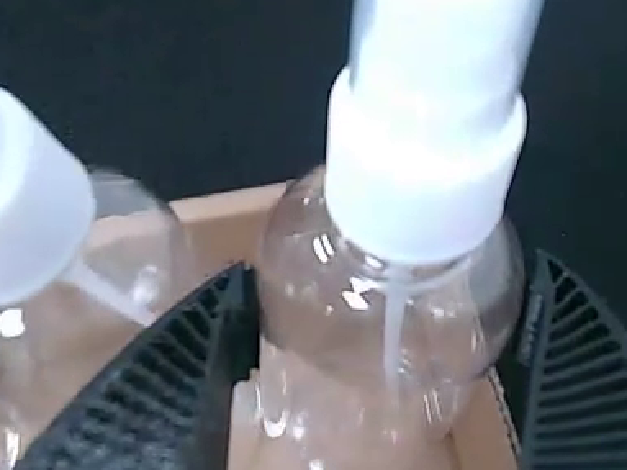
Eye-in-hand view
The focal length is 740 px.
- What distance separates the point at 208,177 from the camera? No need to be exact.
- 211mm
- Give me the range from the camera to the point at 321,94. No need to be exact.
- 220mm
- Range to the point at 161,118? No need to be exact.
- 222mm
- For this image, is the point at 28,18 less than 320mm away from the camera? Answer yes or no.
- yes
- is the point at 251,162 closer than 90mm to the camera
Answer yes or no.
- no
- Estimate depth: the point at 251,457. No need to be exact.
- 178mm
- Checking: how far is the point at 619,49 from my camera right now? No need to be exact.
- 225mm
